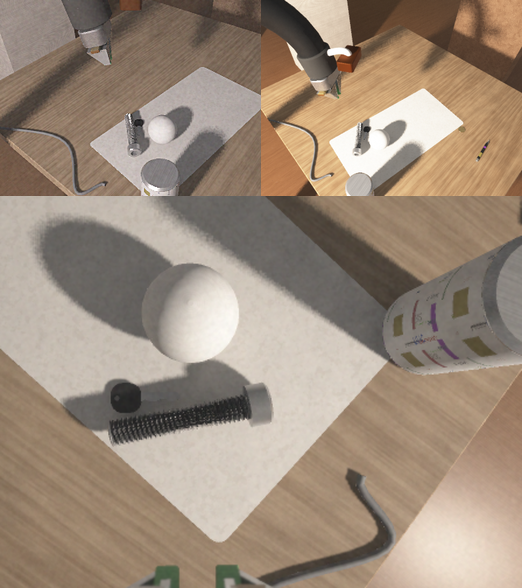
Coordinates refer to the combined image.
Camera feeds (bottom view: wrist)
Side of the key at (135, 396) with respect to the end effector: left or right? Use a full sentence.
Relative to the gripper, the key at (135, 396) is on the left.
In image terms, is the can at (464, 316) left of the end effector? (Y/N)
N
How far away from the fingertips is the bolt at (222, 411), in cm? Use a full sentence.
The separation between the fingertips and the bolt at (222, 411) measures 20.2 cm.
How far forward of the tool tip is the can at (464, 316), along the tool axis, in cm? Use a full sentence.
The along-axis distance from the fingertips to the can at (464, 316) works out to 13.9 cm.
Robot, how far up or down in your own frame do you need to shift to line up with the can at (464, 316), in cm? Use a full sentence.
Looking through the wrist camera, the vertical separation between the gripper's forward line and the can at (464, 316) is 6.4 cm up.
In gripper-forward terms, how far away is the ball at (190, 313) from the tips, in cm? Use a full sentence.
Depth-wise, along the approach, the ball at (190, 313) lies in front of the fingers by 17.3 cm.
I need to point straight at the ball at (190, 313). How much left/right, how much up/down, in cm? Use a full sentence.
Relative to where the gripper currently aims, the ball at (190, 313) lies 0.3 cm to the left and 6.5 cm up.
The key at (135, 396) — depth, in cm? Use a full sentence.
In camera coordinates, the key at (135, 396) has a depth of 32.9 cm.
